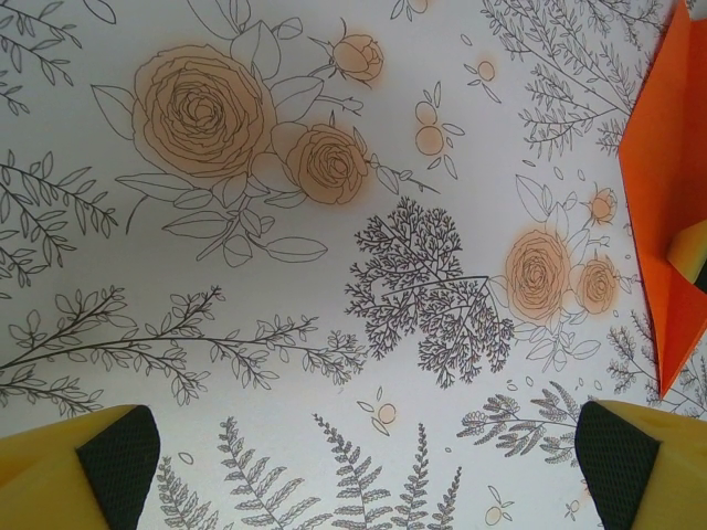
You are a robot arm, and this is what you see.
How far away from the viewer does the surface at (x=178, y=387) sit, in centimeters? 12.4 cm
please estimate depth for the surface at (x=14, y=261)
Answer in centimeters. 10.7 cm
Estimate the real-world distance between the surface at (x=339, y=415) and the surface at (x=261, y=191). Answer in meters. 0.079 m
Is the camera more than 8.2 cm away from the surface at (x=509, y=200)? yes
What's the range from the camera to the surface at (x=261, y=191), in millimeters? 134 mm
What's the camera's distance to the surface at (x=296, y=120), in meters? 0.139 m
